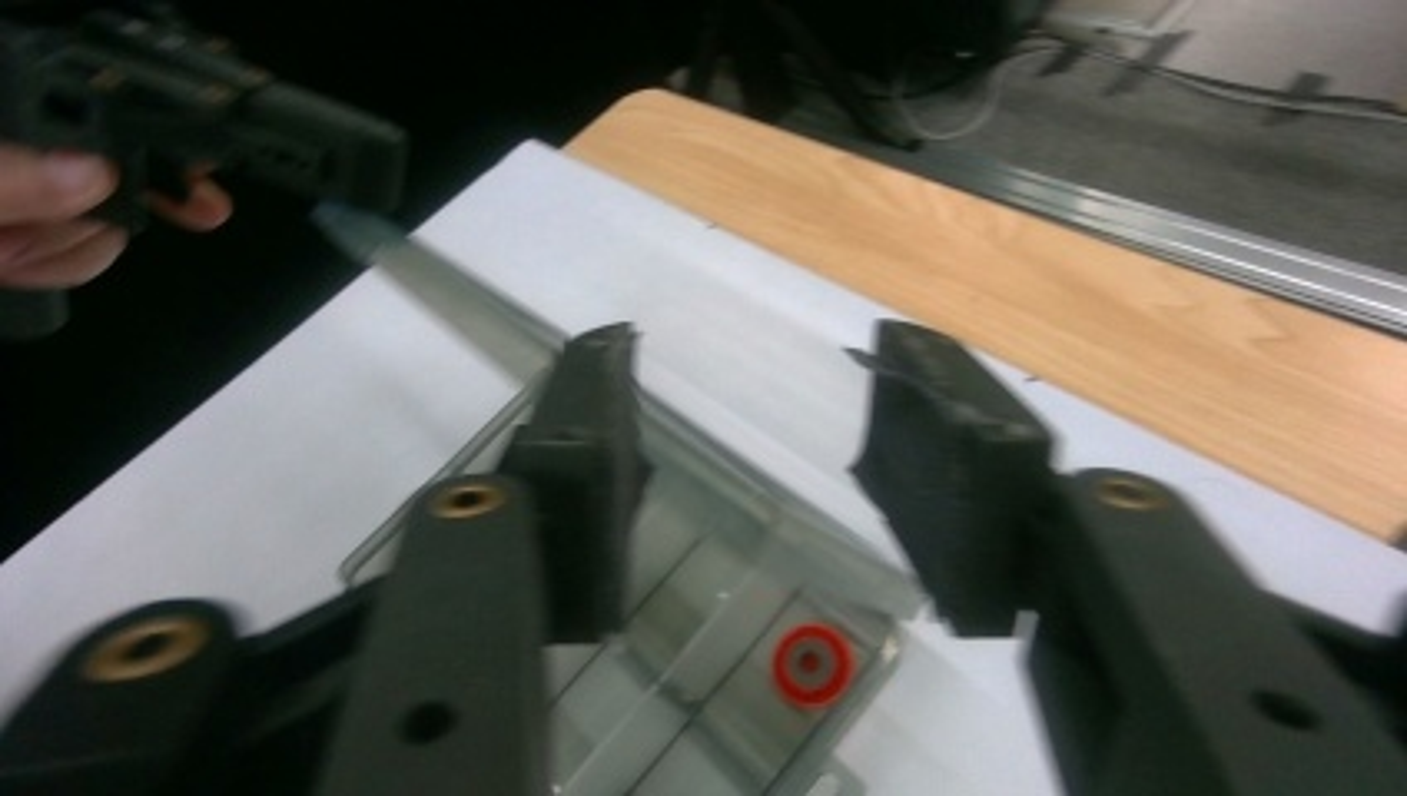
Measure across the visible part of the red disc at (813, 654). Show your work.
True size ~ 2.9 cm
Edge pixels: (813, 625), (813, 708)
Size in the image = 708 - 625 = 83 px
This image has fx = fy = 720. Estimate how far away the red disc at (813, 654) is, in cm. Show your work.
Distance = focal length * true size / size in the image = 720 * 2.9 / 83 = 25.2 cm
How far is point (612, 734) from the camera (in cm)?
23.4
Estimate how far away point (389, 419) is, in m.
0.411
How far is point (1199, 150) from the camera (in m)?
1.204
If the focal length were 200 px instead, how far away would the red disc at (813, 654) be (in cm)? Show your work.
Distance = focal length * true size / size in the image = 200 * 2.9 / 83 = 7.0 cm
